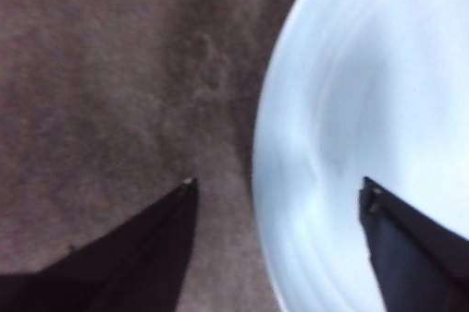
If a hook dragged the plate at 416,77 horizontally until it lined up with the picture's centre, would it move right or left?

Left.

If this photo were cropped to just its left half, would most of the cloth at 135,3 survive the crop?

Yes.

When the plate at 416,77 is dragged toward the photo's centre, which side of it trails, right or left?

Right.

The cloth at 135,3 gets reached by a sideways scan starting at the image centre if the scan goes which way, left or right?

Left.

